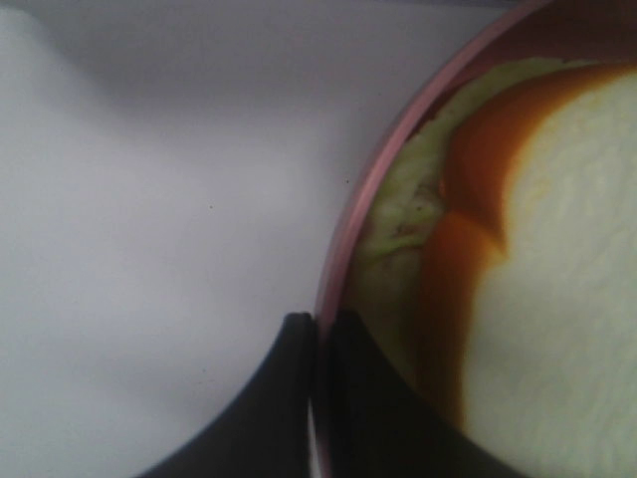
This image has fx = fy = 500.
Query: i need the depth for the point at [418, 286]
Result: approx. 0.123 meters
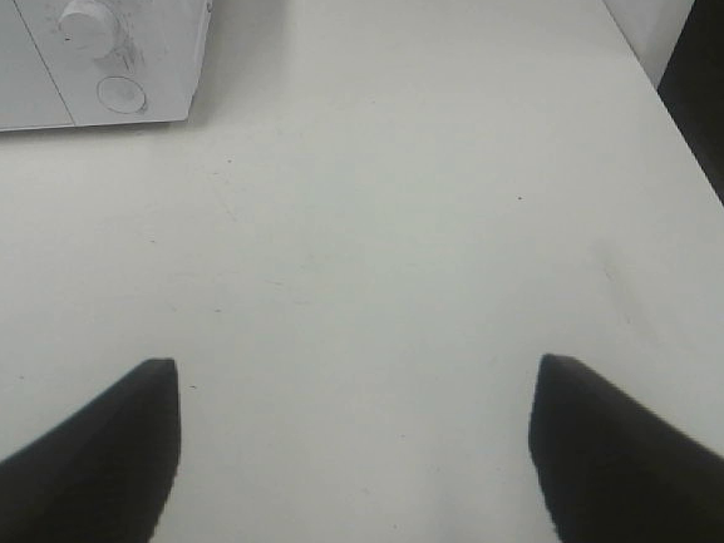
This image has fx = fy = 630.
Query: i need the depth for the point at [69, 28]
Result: approx. 0.418 meters
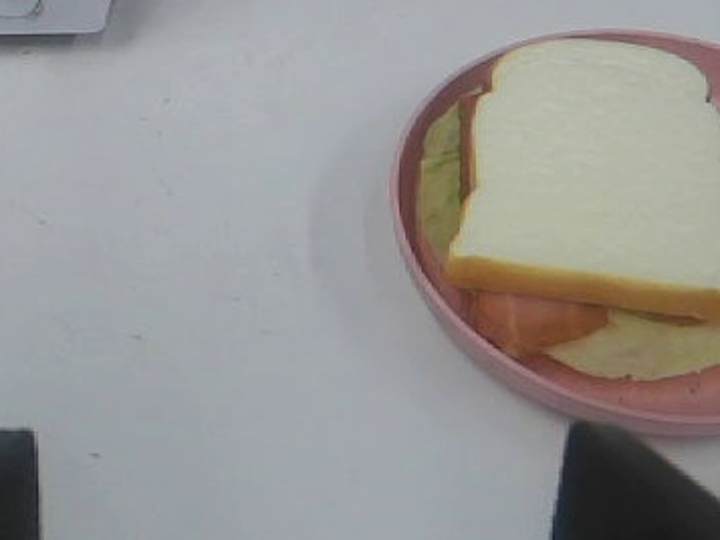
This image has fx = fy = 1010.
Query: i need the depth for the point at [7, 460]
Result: approx. 0.104 meters
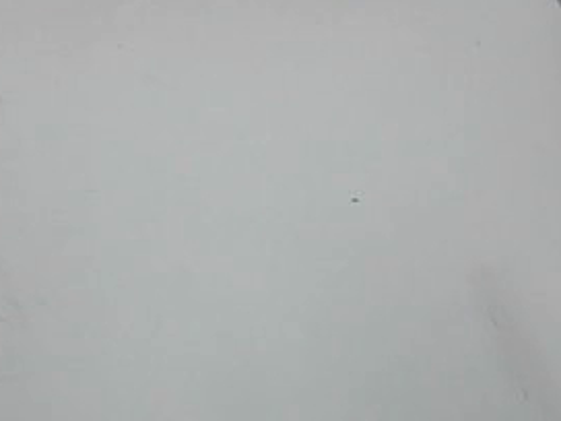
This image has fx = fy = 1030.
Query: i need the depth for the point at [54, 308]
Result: approx. 0.427 meters
